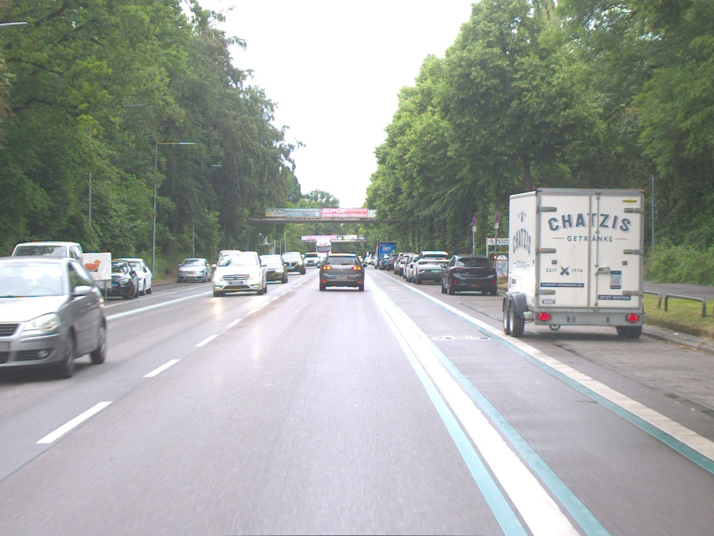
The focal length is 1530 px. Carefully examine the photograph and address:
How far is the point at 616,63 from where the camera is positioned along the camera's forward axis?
48.0m

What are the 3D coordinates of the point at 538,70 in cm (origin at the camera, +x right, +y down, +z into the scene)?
(661, -714, 5579)

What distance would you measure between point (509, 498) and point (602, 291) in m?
16.4

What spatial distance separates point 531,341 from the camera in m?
25.5

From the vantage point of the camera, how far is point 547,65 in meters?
55.7

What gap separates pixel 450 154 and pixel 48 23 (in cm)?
2261

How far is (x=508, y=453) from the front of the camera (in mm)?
11367

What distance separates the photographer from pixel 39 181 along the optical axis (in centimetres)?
5324

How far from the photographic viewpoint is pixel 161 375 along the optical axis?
706 inches

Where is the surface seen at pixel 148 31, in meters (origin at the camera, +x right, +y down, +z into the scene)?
(-8.13, -9.14, 59.55)

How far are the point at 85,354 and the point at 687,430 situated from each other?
7.97 meters

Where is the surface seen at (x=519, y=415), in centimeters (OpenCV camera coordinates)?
(148, 133, 1391)

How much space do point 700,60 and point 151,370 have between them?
95.8 ft

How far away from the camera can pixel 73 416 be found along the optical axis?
534 inches

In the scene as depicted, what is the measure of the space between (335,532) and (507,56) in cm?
4937

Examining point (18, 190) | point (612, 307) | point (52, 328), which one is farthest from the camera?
point (18, 190)

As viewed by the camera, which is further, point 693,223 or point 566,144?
point 693,223

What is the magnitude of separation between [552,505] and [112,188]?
6038cm

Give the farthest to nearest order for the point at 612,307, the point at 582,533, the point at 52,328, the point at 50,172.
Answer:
the point at 50,172 → the point at 612,307 → the point at 52,328 → the point at 582,533

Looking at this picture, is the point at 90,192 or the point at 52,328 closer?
the point at 52,328

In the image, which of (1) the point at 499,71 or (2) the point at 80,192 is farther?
(2) the point at 80,192

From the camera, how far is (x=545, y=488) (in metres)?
9.61

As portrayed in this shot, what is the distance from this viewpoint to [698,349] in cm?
2414
